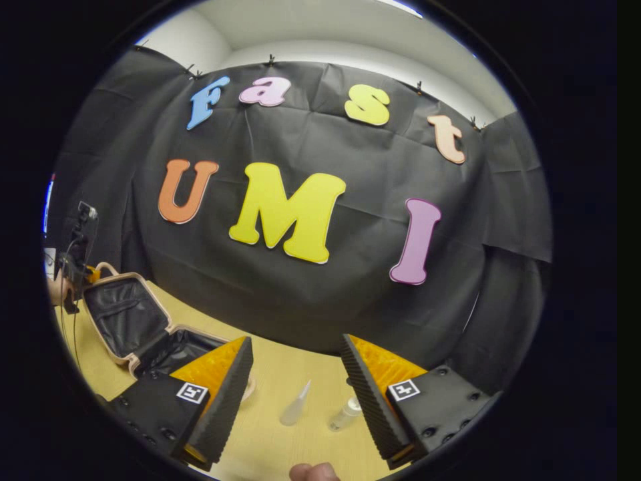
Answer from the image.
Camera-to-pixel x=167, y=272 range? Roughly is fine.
That's 70 centimetres.

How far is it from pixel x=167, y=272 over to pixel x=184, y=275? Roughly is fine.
I get 7 centimetres.

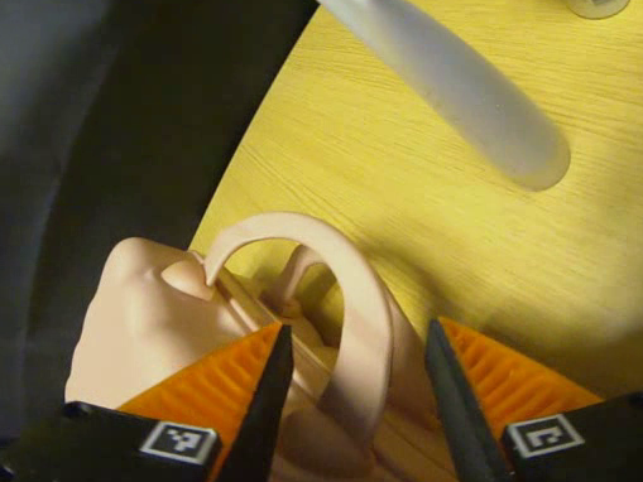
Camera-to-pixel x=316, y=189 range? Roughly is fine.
That's 35 centimetres.

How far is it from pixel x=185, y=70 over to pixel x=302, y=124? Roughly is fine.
I get 16 centimetres.

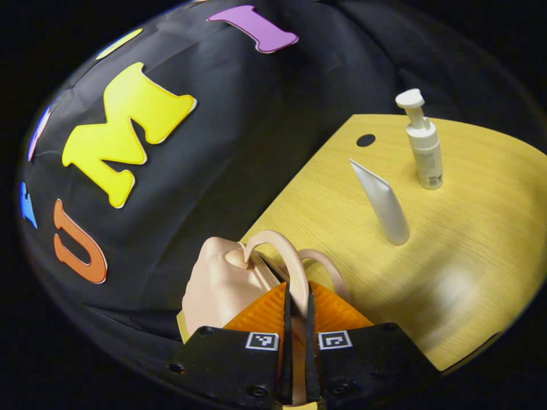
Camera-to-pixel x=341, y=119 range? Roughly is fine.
That's 51 centimetres.

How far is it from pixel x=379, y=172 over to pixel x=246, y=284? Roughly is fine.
I get 35 centimetres.

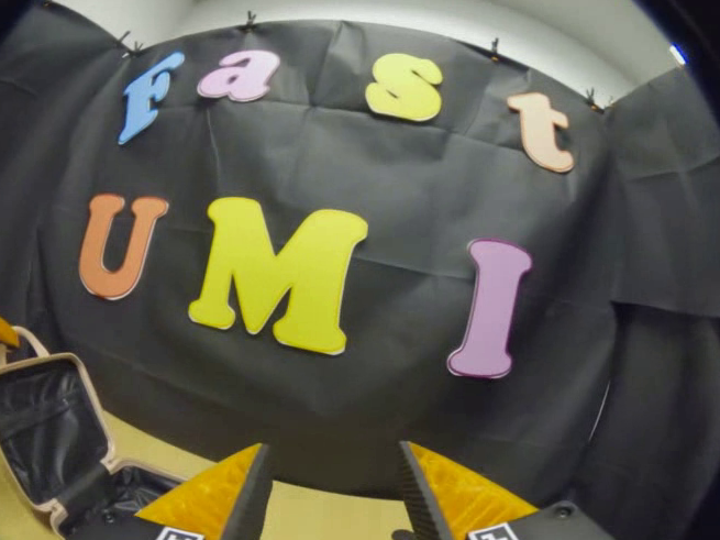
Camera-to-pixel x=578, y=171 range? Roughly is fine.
That's 81 centimetres.

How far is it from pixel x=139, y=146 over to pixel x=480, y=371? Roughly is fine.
I get 106 centimetres.

